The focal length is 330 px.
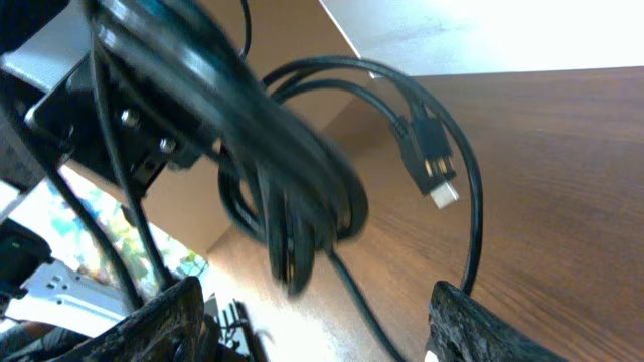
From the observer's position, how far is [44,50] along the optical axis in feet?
0.49

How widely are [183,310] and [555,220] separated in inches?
18.40

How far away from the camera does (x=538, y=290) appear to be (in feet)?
1.21

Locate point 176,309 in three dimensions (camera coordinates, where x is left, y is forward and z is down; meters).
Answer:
(0.034, 0.076, 0.031)

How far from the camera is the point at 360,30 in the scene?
96.1 centimetres

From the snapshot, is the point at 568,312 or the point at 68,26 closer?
the point at 68,26

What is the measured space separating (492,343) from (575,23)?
2.087ft

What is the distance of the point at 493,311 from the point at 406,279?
0.435ft

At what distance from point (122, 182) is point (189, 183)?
849mm

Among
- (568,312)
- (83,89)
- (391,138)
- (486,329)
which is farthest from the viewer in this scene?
(391,138)

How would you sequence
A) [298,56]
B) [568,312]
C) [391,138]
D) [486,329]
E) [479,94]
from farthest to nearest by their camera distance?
[298,56]
[391,138]
[479,94]
[568,312]
[486,329]

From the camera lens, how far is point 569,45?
538 mm

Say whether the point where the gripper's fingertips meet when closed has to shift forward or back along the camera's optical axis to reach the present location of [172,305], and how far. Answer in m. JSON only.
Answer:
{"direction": "back", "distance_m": 0.019}

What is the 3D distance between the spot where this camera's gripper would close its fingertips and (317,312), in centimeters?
51.0

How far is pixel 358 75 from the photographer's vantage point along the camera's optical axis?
3.606ft

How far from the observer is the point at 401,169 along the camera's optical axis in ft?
2.24

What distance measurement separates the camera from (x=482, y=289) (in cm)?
41.1

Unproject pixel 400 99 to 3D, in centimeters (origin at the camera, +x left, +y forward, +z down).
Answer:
(-22.2, 89.0, -22.0)

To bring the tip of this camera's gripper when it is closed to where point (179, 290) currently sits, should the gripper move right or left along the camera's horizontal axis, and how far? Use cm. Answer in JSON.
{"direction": "left", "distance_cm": 3.5}

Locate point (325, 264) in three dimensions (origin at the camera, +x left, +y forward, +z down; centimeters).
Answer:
(-1.2, 63.4, 16.6)

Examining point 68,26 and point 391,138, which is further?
point 391,138

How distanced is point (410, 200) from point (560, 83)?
32.5 cm

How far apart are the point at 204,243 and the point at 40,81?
94.7cm

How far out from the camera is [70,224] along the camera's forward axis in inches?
85.26

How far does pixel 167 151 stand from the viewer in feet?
0.54

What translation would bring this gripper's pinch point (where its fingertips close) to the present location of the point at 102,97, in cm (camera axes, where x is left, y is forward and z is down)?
(9.2, 4.2, -7.0)

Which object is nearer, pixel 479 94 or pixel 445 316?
pixel 445 316
